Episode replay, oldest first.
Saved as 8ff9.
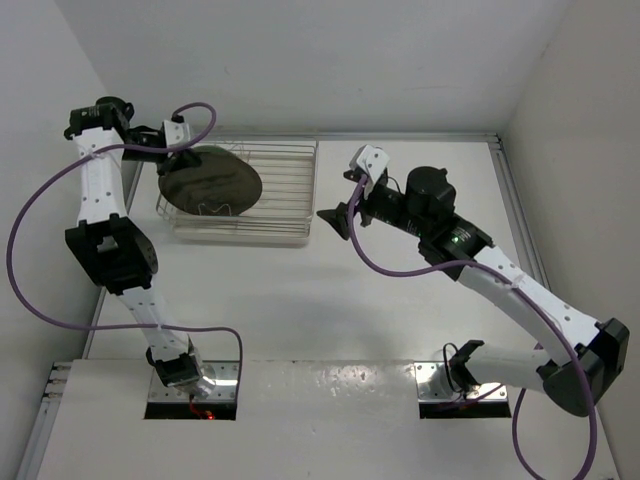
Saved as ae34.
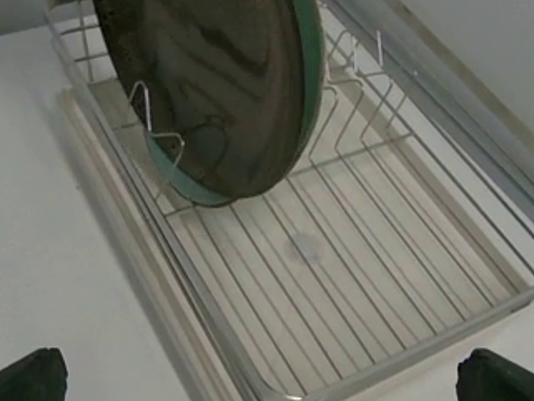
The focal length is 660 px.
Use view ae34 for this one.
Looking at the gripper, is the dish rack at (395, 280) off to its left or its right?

Right

